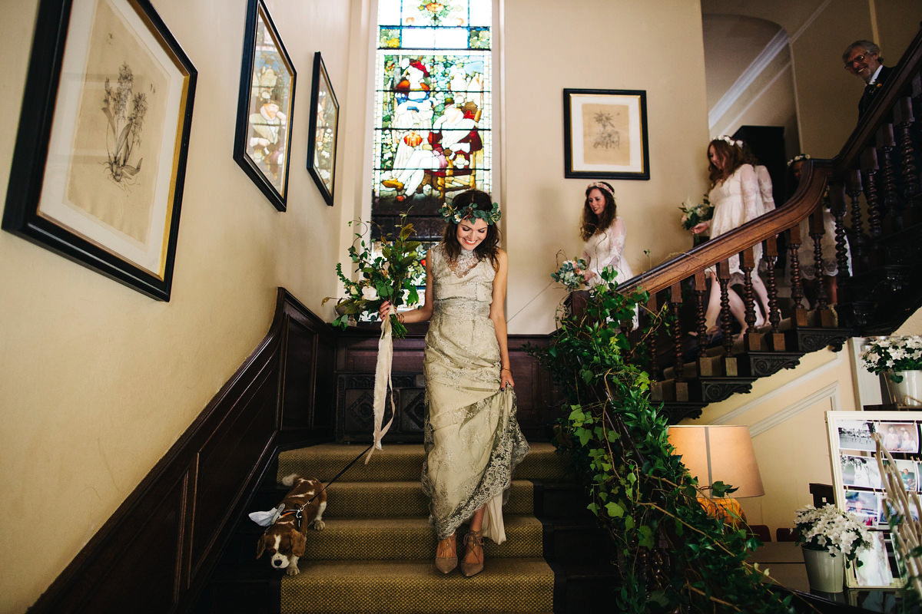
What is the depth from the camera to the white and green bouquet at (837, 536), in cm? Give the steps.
Edge pixels: (794, 521), (870, 544)
Actual span parallel to the image plane ≈ 28.3 cm
Span in pixels = √((870 - 794)² + (544 - 521)²) = 79 px
Focal length ≈ 600 px
Distance = focal length × actual span / span in pixels = 600 × 28.3 / 79 = 214.9 cm
